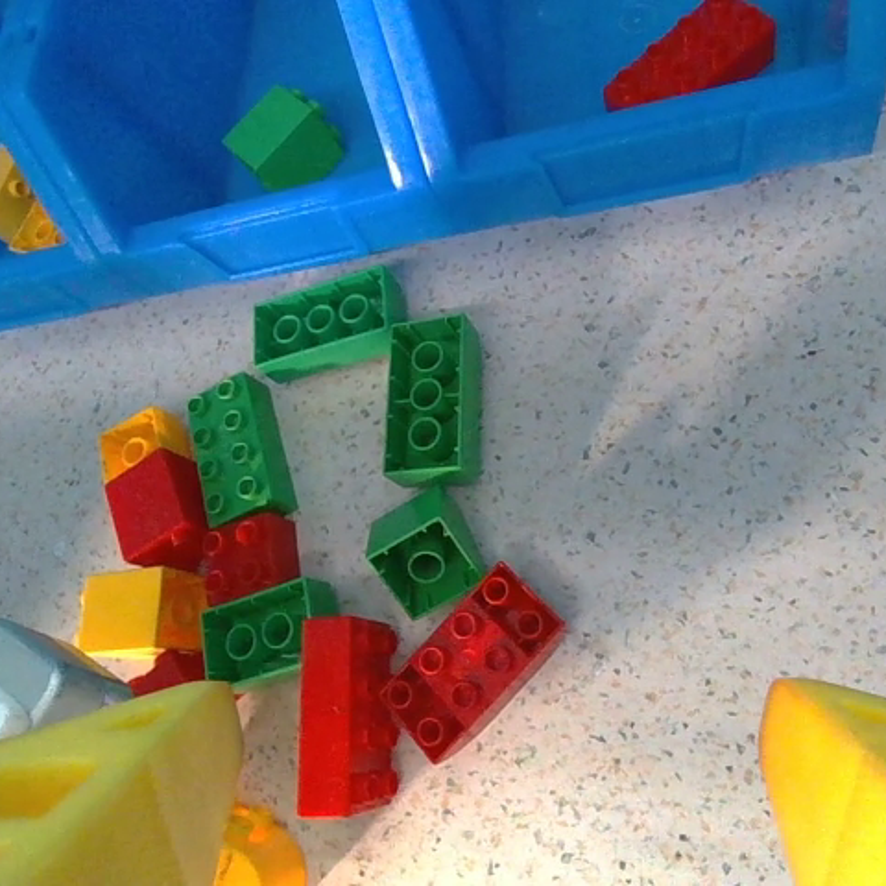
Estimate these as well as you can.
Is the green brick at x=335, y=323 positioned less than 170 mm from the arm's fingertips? no
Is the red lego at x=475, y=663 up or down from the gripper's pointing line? The gripper should go down.
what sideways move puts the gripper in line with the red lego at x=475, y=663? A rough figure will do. My estimate is 6 mm to the left.
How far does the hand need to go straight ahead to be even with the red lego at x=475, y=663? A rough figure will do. Around 117 mm forward.
